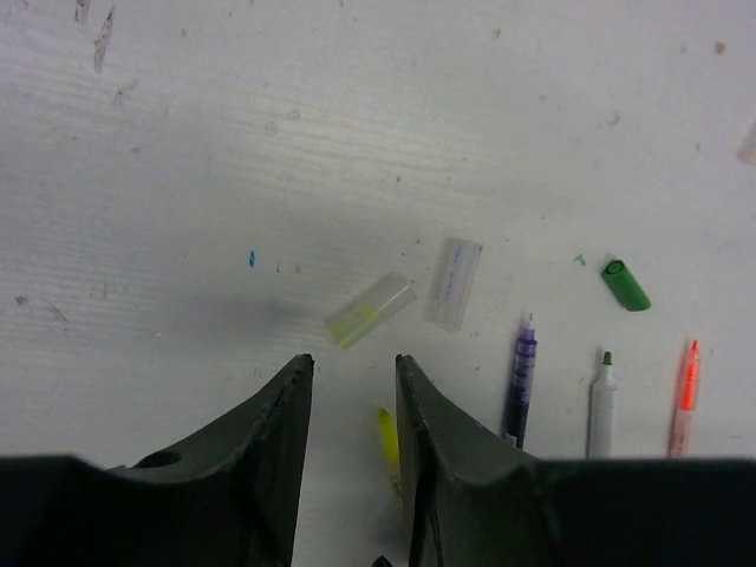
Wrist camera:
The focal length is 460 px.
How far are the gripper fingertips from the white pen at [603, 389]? Close to 164 mm.
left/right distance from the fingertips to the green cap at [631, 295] Roughly 137 mm right.
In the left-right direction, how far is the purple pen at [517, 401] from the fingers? Best guess: 75 mm right.
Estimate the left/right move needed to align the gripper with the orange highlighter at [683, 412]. Probably 195 mm right.
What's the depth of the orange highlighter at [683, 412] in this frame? The orange highlighter at [683, 412] sits about 285 mm away.
